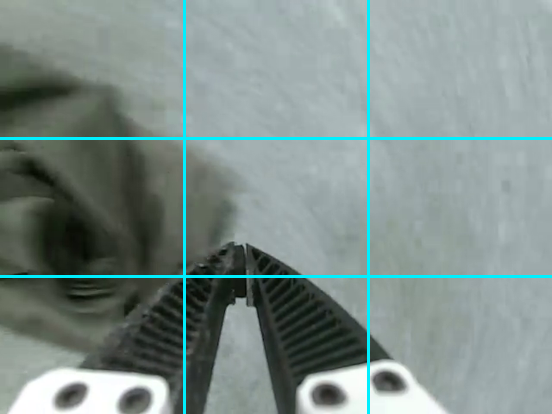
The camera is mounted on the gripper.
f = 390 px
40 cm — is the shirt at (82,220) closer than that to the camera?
Yep.

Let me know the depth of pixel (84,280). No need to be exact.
The estimated depth of pixel (84,280) from the camera is 21 cm.

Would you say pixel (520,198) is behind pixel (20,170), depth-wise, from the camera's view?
Yep.

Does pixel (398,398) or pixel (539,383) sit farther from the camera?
Looking at pixel (398,398) and pixel (539,383), the one further back is pixel (539,383).

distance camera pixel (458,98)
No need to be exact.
Measured from the camera, pixel (458,98) is 27 cm away.

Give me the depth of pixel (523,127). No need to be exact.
In this image, the depth of pixel (523,127) is roughly 28 cm.

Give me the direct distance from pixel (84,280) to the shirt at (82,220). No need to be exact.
Pixel (84,280) and the shirt at (82,220) are 3 cm apart.

